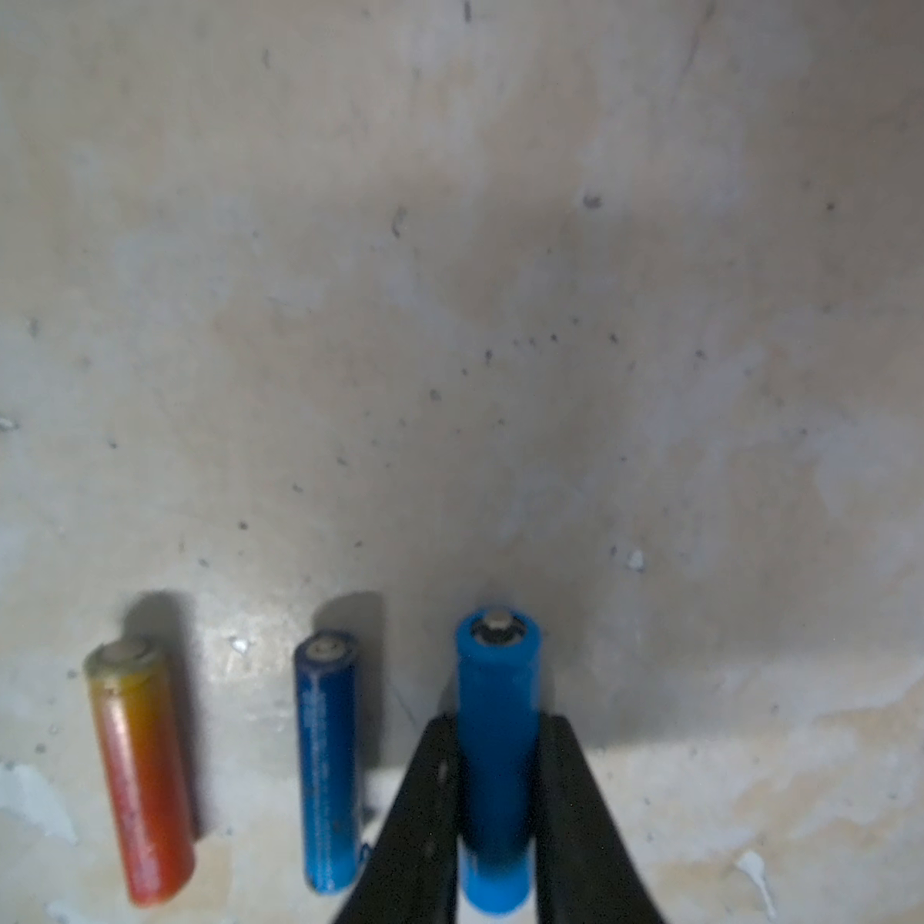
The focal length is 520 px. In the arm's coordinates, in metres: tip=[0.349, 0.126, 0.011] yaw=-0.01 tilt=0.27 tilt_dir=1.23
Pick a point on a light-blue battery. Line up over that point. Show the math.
Light-blue battery: pixel (495, 768)
Where the gripper would land: (476, 750)
Error right in the picture: about 0.002 m
Error up in the picture: about 0.008 m, ignoring height (the point only appears below the landing spot because of the viewpoint)
Picture right, in the arm's axes = (cos(yaw), sin(yaw)) = (cos(-0.01), sin(-0.01)) = (1.000, -0.010)
Picture up, in the arm's axes = (-sin(yaw), cos(yaw)) = (0.010, 1.000)
Move = error right * picture right + error up * picture up = 0.002 * (1.000, -0.010) + 0.008 * (0.010, 1.000) = (0.002, 0.008) m
Goal = tip + move = (0.349, 0.126) + (0.002, 0.008) = (0.351, 0.134) m
Distance to move = sqrt(0.002^2 + 0.008^2) = 0.008 m
Lined up already (within 0.02 m)? 0.008 < 0.02, so yes
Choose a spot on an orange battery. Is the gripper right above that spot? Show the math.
Orange battery: pixel (141, 768)
Where the gripper would land: (476, 750)
Error right in the picture: about -0.053 m
Error up in the picture: about 0.008 m, ignoring height (the point only appears below the landing spot because of the viewpoint)
Picture right, in the arm's axes = (cos(yaw), sin(yaw)) = (cos(-0.01), sin(-0.01)) = (1.000, -0.010)
Picture up, in the arm's axes = (-sin(yaw), cos(yaw)) = (0.010, 1.000)
Move = error right * picture right + error up * picture up = -0.053 * (1.000, -0.010) + 0.008 * (0.010, 1.000) = (-0.053, 0.009) m
Goal = tip + move = (0.349, 0.126) + (-0.053, 0.009) = (0.296, 0.135) m
Distance to move = sqrt((-0.053)^2 + 0.009^2) = 0.054 m
Lined up (within 0.02 m)? 0.054 >= 0.02, so no
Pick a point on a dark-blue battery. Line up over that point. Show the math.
Dark-blue battery: pixel (325, 761)
Where the gripper would land: (476, 750)
Error right in the picture: about -0.025 m
Error up in the picture: about 0.008 m, ignoring height (the point only appears below the landing spot because of the viewpoint)
Picture right, in the arm's axes = (cos(yaw), sin(yaw)) = (cos(-0.01), sin(-0.01)) = (1.000, -0.010)
Picture up, in the arm's axes = (-sin(yaw), cos(yaw)) = (0.010, 1.000)
Move = error right * picture right + error up * picture up = -0.025 * (1.000, -0.010) + 0.008 * (0.010, 1.000) = (-0.025, 0.008) m
Goal = tip + move = (0.349, 0.126) + (-0.025, 0.008) = (0.324, 0.134) m
Distance to move = sqrt((-0.025)^2 + 0.008^2) = 0.026 m
Lined up already (within 0.02 m)? 0.026 >= 0.02, so no
